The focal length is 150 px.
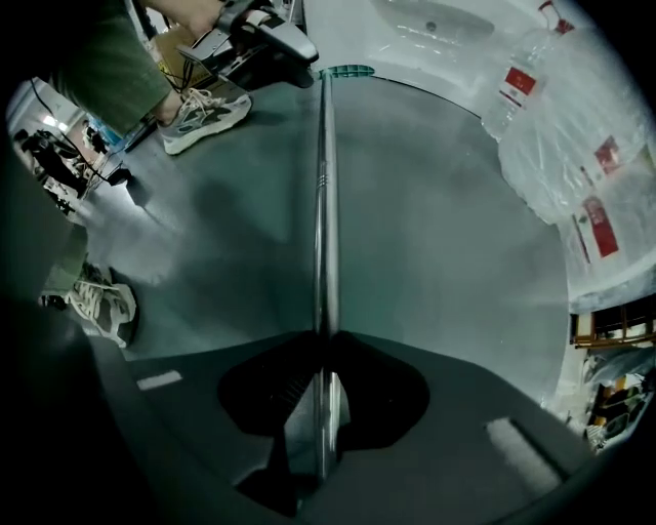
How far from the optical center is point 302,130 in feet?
0.807

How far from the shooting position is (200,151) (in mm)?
251

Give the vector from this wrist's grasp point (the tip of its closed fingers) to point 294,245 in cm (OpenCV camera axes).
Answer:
(-3.0, -6.6, 6.4)

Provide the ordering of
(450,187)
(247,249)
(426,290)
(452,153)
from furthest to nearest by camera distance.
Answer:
(452,153) > (450,187) > (247,249) > (426,290)

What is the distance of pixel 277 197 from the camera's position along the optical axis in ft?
0.625

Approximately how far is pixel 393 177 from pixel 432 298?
0.166 meters

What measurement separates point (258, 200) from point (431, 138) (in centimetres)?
35.3

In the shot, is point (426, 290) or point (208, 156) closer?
point (426, 290)

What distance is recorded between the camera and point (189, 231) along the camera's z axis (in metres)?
0.183

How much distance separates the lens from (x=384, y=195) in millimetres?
185

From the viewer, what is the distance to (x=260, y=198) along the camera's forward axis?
19.1 centimetres

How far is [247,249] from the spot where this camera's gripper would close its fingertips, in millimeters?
125

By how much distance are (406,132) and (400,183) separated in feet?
0.542

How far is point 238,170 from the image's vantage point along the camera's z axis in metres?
0.215

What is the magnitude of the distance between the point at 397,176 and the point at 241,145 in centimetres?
29.3

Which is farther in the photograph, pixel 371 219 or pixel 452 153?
pixel 452 153

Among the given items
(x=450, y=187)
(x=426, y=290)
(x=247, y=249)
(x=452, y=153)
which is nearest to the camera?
(x=426, y=290)

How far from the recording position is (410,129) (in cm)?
24.7

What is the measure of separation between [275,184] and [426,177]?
0.737ft

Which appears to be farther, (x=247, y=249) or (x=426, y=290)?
(x=247, y=249)

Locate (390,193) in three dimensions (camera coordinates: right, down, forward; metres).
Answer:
(0.082, -0.084, 0.186)

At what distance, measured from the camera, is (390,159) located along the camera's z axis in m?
0.210

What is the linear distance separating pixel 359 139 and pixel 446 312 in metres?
0.288

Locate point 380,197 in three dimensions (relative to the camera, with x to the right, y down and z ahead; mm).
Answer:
(68, -76, 184)

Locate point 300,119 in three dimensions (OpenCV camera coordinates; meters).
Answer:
(-0.057, -0.295, 0.264)

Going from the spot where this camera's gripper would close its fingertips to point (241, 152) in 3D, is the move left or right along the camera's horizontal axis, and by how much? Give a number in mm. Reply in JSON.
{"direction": "left", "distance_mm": 153}
